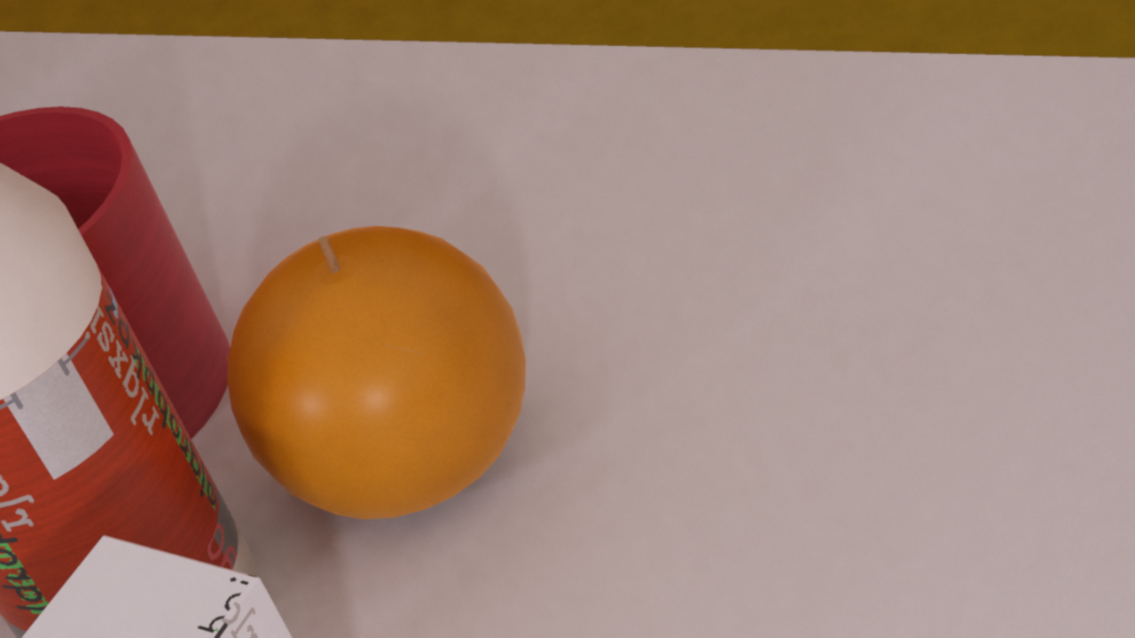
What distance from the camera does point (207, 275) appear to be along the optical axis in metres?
0.565

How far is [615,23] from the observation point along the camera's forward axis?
2397 millimetres

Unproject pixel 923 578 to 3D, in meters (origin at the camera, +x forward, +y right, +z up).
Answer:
(0.408, 0.085, -0.062)

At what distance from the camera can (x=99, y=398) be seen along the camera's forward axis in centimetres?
38.6

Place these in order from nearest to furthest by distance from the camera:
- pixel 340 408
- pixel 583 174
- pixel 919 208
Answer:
pixel 340 408
pixel 919 208
pixel 583 174

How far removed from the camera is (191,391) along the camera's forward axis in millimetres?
501

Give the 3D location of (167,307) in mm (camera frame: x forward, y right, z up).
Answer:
(487, -115, 3)

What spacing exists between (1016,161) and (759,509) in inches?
5.96

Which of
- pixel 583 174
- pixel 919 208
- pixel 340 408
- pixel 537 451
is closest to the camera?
pixel 340 408

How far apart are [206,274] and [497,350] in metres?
0.170

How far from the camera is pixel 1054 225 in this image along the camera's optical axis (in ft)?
1.605

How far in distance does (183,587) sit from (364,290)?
106 mm

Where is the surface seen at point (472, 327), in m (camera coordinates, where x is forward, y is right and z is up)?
(0.427, -0.024, -0.002)

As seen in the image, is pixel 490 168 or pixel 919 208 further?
pixel 490 168

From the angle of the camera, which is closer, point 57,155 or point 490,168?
point 57,155

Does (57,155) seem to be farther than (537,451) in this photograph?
Yes

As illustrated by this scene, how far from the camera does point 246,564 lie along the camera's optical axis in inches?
17.77

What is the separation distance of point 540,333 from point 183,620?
19.3 cm

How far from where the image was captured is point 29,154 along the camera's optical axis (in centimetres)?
51.8

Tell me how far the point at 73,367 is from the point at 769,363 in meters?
0.192

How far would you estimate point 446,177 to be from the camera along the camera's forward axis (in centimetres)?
57.5

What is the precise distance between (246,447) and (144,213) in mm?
74

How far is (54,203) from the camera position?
1.256ft
